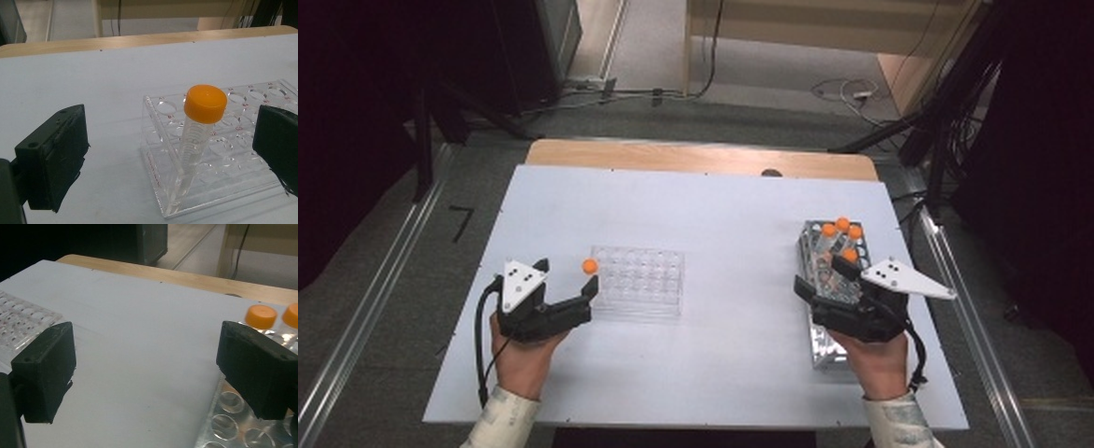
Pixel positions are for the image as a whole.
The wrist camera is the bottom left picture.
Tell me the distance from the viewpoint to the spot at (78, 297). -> Roughly 44 cm from the viewpoint.
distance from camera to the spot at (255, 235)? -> About 132 cm.
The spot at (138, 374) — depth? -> About 28 cm from the camera.
